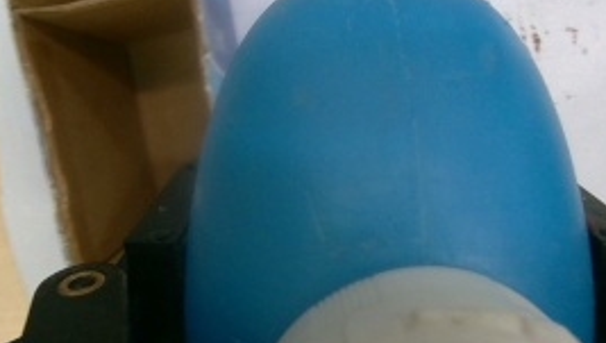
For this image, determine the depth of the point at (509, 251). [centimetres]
6.7
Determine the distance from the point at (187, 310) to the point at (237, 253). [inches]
0.6
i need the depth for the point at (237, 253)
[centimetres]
7.1
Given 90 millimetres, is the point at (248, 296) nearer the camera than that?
Yep
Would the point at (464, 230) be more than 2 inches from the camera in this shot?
Yep
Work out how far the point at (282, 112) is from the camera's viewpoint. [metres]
0.075
